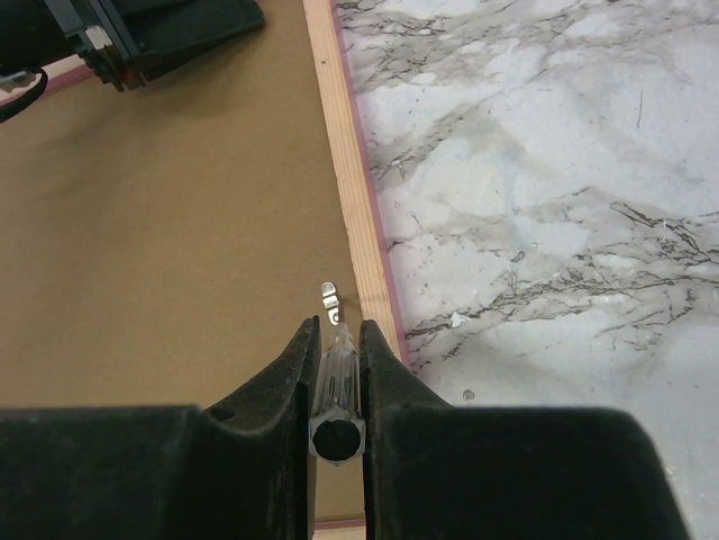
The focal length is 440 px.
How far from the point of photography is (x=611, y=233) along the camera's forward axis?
209 millimetres

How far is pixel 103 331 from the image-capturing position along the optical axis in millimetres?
278

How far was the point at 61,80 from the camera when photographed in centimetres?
31.1

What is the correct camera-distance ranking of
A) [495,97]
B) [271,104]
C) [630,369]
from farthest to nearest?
[271,104] > [495,97] > [630,369]

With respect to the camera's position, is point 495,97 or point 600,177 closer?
point 600,177

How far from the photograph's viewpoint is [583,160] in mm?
217

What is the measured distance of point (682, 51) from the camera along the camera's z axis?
211mm

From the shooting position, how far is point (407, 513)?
0.097ft

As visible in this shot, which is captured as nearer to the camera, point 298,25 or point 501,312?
point 501,312

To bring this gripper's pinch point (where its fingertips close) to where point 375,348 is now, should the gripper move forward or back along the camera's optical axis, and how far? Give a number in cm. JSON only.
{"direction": "back", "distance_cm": 3.4}

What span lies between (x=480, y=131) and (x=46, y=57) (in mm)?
234

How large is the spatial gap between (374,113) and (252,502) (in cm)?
23.3

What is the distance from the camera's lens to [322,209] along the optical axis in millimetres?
244

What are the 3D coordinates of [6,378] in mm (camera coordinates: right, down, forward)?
(-243, 72, 297)

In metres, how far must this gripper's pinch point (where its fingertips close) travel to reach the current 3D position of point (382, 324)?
0.069

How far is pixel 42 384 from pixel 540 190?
0.329m

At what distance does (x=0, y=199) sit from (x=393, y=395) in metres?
0.369

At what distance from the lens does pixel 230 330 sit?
252 mm

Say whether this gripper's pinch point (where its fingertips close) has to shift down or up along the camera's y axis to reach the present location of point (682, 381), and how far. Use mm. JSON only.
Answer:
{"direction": "down", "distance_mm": 29}

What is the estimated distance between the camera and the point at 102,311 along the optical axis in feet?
0.919

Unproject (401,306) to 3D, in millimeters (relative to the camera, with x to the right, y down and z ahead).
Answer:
(20, 18, 235)

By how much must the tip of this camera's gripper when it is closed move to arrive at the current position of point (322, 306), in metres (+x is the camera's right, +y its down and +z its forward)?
(-0.016, -0.002, 0.088)

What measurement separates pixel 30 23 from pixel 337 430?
251 millimetres

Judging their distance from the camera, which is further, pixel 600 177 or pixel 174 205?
pixel 174 205

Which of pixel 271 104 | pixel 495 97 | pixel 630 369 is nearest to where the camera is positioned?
pixel 630 369

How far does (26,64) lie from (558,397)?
1.040 ft

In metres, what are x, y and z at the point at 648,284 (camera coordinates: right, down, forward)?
(0.133, 0.005, 0.202)
